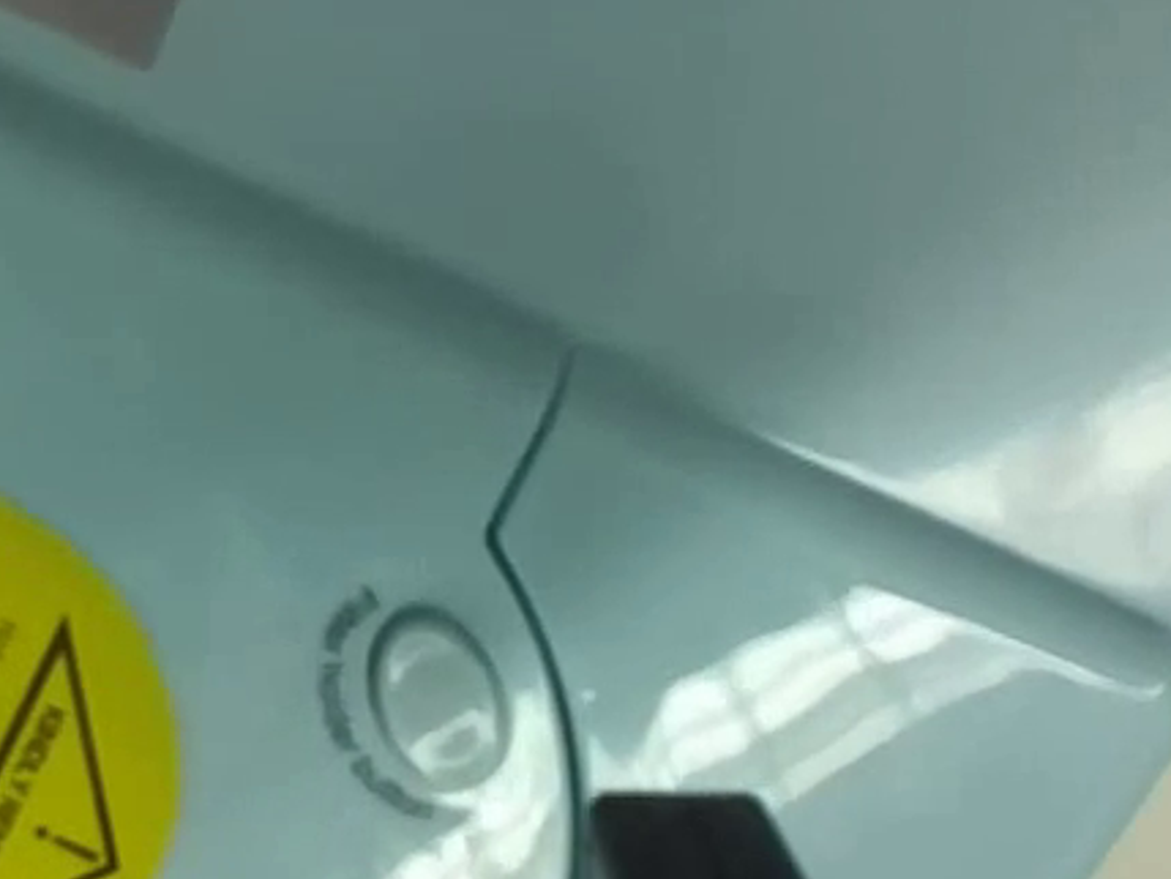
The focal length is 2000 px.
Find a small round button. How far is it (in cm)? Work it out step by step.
Position in the image: (440, 702)
Endpoints: (396, 616), (479, 782)
Size in pixels = sqrt((479 - 396)^2 + (782 - 616)^2) = 186 px
Physical size ≈ 2.0 cm
Distance = focal length * physical size / size in pixels = 2000 * 2.0 / 186 = 21.5 cm
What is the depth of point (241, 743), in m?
0.209
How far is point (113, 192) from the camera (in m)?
0.193
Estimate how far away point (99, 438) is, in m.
0.200
